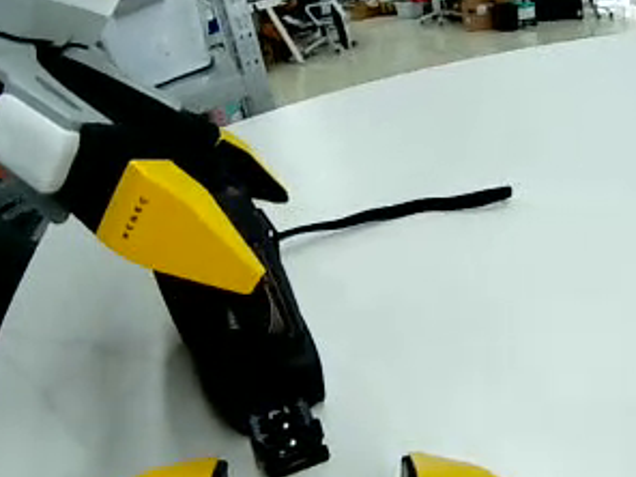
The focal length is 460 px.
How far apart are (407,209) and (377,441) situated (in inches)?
6.08

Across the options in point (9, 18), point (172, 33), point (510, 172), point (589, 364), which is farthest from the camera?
point (172, 33)

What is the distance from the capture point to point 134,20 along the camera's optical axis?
3.250 ft

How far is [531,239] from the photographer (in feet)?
0.760

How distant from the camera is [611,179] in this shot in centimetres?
26.0

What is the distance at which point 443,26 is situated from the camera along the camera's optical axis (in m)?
4.564

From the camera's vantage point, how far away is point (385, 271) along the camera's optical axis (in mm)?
240

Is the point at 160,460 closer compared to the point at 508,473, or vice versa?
the point at 508,473

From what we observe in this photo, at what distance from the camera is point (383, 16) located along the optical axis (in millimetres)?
5412

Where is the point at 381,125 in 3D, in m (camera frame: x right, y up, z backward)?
(0.059, 0.105, -0.411)

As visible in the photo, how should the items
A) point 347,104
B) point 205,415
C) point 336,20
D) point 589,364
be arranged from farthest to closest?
point 336,20 > point 347,104 > point 205,415 > point 589,364

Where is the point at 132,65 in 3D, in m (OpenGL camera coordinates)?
(-0.484, 0.453, -1.060)

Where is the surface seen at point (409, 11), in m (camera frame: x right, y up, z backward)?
(1.109, 2.768, -4.999)

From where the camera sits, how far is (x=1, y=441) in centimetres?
18.8

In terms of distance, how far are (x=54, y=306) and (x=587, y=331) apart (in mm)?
330

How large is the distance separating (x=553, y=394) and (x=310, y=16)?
4.590 m

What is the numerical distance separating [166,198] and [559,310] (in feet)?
0.563

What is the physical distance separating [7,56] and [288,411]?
0.540ft

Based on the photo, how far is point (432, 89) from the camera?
47.6 cm

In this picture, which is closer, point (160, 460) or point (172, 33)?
point (160, 460)

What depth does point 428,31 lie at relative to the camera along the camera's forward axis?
14.648ft

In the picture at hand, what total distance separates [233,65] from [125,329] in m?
0.990

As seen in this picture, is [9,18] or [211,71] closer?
[9,18]
